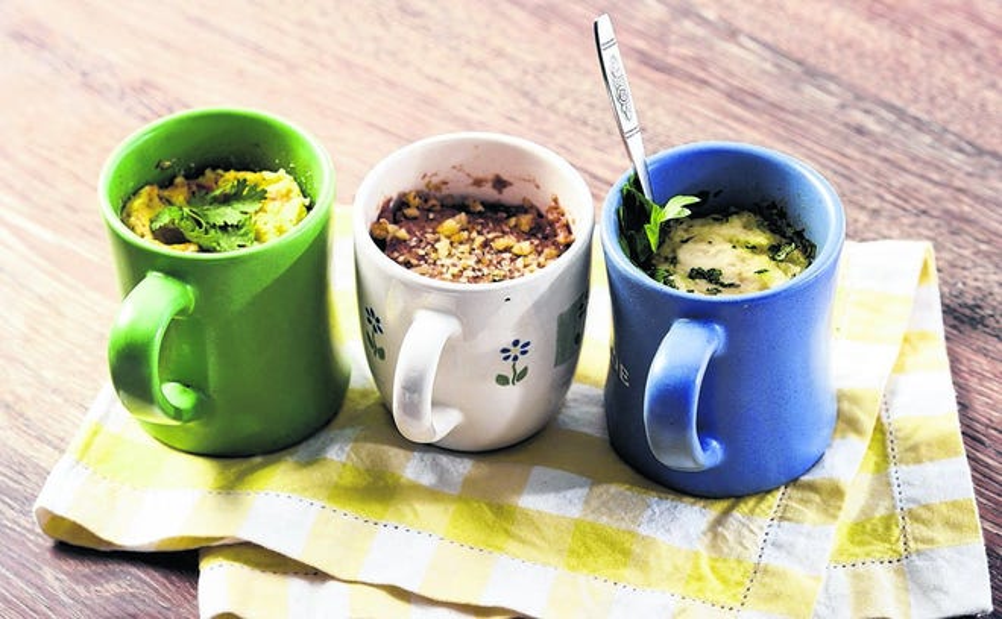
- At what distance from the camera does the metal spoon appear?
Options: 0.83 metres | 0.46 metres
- 0.83 metres
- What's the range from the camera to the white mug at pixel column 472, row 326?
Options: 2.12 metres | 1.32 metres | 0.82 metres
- 0.82 metres
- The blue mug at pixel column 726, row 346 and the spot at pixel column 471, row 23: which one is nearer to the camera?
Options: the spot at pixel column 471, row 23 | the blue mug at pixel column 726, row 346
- the blue mug at pixel column 726, row 346
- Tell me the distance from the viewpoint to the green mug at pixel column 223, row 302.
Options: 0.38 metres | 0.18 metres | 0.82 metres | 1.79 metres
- 0.82 metres
